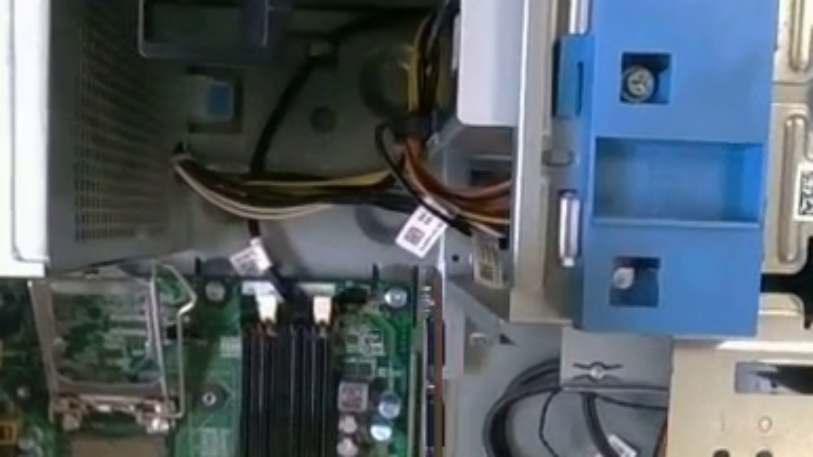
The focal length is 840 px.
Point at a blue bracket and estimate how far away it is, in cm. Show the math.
Pixel: (666, 78)
Endpoints: (579, 136), (768, 148)
Size in the image = √((768 − 579)² + (148 − 136)²) = 189 px
Real size ≈ 4.1 cm
Depth = focal length × real size ÷ size in the image = 840 × 4.1 ÷ 189 = 18.2 cm
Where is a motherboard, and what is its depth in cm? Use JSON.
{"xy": [68, 447], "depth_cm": 33.7}
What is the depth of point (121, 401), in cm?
33.0
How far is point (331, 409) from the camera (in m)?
0.333
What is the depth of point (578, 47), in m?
0.182
